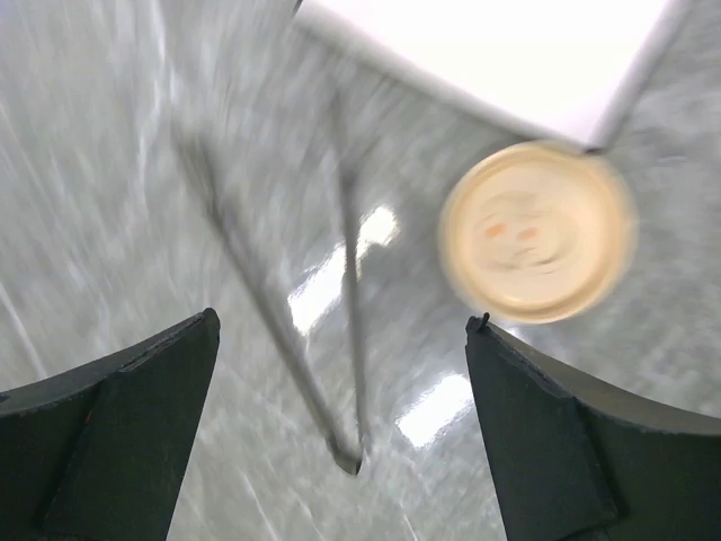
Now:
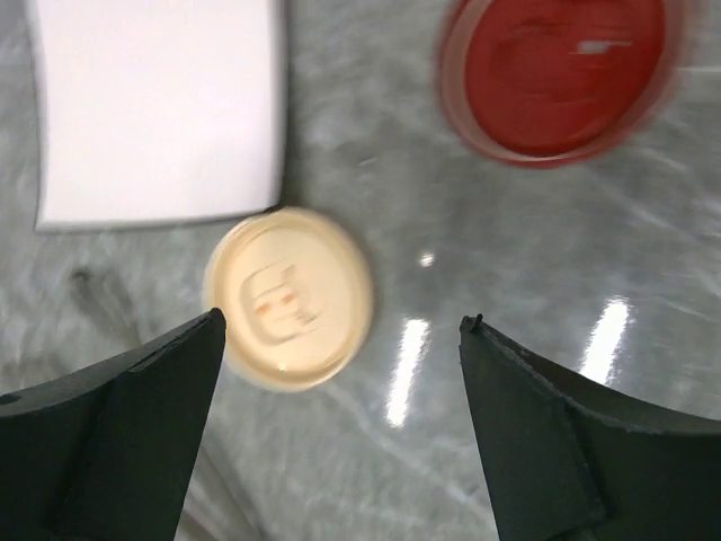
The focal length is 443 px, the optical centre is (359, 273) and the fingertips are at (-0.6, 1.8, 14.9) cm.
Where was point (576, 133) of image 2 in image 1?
out of view
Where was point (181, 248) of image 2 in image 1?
[433, 125]
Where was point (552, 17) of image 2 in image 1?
out of view
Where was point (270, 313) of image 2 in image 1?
[499, 237]
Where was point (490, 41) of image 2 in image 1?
out of view
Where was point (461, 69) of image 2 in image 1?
out of view
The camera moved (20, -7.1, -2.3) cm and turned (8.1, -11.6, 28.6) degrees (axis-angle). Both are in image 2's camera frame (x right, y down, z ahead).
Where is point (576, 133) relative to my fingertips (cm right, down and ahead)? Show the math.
Match in image 1: out of view, so can't triangulate
Depth ~ 21.7 cm
Right of the camera ~ 10.8 cm
Down from the camera ~ -6.9 cm
Offset = (right, down, depth) - fingertips = (10.8, -6.9, 21.7) - (-0.6, 1.8, 14.9) = (11.4, -8.7, 6.8) cm
Is that point where the fingertips would close? no
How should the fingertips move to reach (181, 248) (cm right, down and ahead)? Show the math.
Match in image 1: (433, 125)
Lens distortion: small
Without the rotation = (433, 125) rotated by (-8.1, 11.6, -28.6) degrees = (454, 147)
Disparity in x = 454 - 181 = 273 px
Pixels from centre = 454 - 359 = 95 px
Depth = (focal length * move right - pixels from centre * move ahead) / disparity = (443 * 20 - 95 * (-2.3)) / 273 = (8860 - (-218.5)) / 273 = 9078.5 / 273 = 33.3 cm
Right of the camera = (x - centre x) * depth / focal length = (181 - 359) * 33.3 / 443 = -13.4 cm
Down from the camera = (y - centre y) * depth / focal length = (248 - 273) * 33.3 / 443 = -1.9 cm
Offset = (right, down, depth) - fingertips = (-13.4, -1.9, 33.3) - (-0.6, 1.8, 14.9) = (-12.8, -3.7, 18.4) cm
Is that point where the fingertips would close? no
